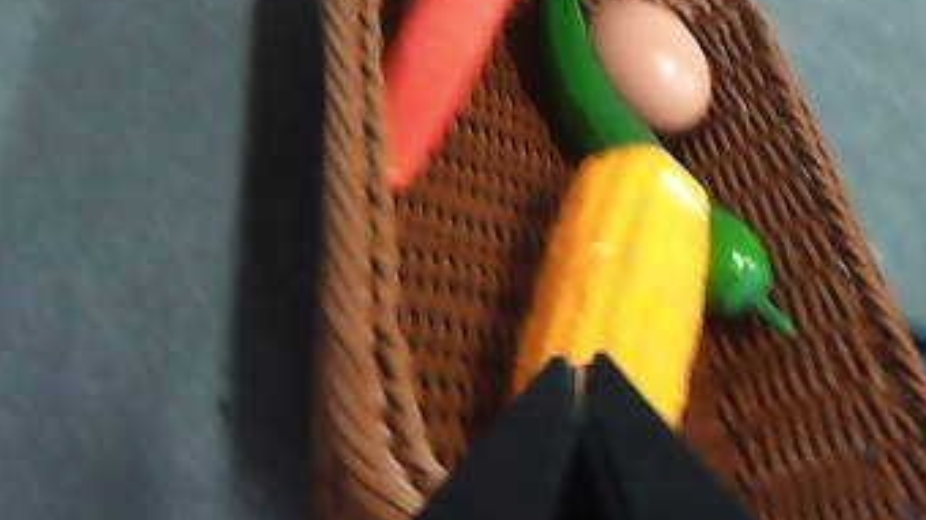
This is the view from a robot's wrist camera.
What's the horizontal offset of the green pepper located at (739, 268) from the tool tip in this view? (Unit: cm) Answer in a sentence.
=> To line the gripper up with the green pepper located at (739, 268), it needs to move 4.9 cm right.
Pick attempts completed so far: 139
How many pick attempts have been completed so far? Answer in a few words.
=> 139 pick attempts
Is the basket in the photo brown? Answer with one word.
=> Yes
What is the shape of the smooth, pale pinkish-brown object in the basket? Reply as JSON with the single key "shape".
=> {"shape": "oval"}
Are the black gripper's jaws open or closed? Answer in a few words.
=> Closed, or nearly closed
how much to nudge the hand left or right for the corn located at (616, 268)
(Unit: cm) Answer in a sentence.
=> I need to move sideways to line up with the corn located at (616, 268), and the move is 0.8 cm right.
